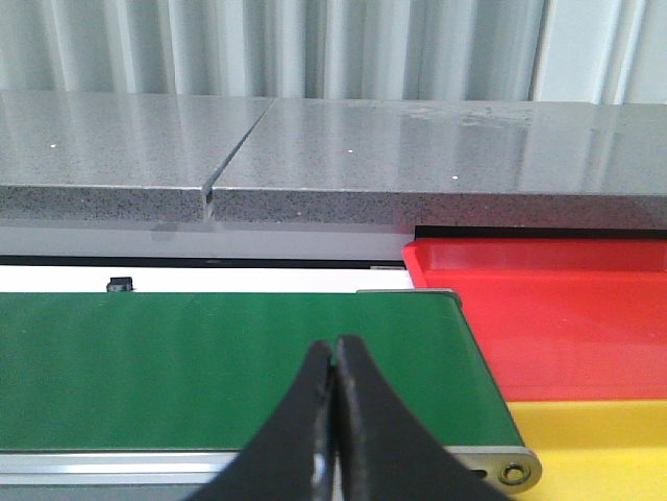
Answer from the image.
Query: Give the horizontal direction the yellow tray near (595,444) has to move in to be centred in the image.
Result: Left
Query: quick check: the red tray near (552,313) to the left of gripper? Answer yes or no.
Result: No
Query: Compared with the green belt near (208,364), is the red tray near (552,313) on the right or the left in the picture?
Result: Right
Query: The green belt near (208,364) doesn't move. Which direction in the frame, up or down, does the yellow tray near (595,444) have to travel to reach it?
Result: Up
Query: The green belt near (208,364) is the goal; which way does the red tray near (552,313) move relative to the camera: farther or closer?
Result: Closer
